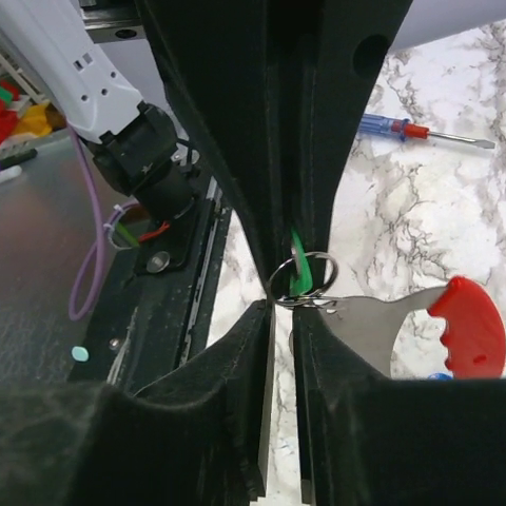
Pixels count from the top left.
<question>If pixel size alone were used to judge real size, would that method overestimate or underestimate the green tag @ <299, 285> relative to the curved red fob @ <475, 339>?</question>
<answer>overestimate</answer>
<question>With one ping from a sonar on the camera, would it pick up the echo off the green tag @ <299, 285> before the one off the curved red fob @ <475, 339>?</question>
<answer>yes</answer>
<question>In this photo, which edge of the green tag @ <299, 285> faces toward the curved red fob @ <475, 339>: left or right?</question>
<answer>right</answer>
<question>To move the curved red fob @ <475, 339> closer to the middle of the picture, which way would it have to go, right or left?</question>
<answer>left</answer>
